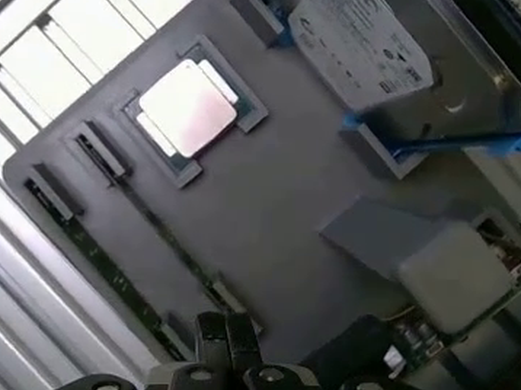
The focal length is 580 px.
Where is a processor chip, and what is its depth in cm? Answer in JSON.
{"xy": [187, 108], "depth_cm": 30.5}
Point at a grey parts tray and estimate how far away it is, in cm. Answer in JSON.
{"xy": [213, 224], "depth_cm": 32.0}
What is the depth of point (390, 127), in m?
0.274
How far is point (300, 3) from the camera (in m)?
0.260
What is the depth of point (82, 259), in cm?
32.4
